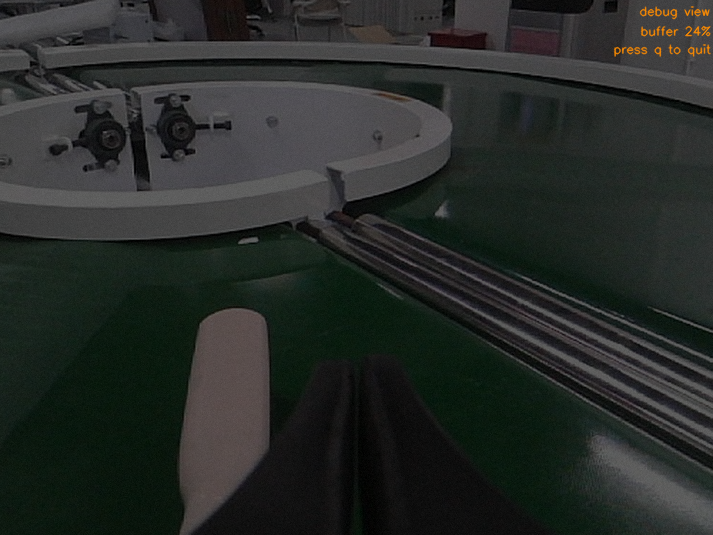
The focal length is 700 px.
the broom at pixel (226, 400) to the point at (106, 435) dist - 110 mm
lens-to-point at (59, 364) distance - 447 mm
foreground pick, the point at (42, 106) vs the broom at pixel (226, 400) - the broom at pixel (226, 400)
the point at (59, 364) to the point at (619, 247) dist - 464 mm
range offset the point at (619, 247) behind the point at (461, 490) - 549 mm
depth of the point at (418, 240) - 641 mm
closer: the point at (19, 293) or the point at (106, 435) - the point at (106, 435)
